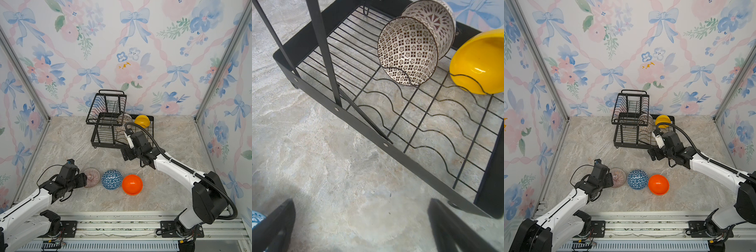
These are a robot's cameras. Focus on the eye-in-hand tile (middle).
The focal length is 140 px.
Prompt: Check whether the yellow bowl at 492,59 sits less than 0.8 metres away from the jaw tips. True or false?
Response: true

